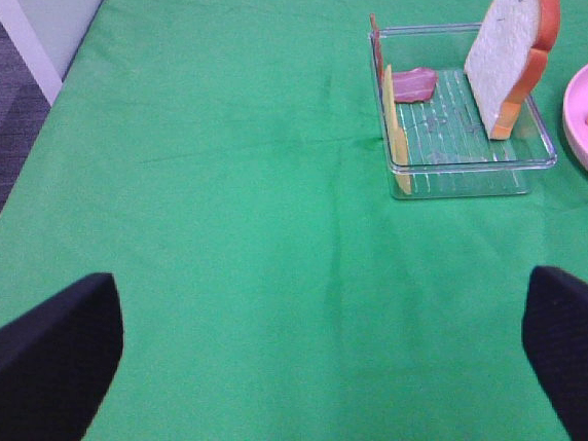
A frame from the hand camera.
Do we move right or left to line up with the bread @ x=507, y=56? I'd say right.
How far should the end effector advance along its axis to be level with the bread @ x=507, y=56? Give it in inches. The bread @ x=507, y=56: 13.7 inches.
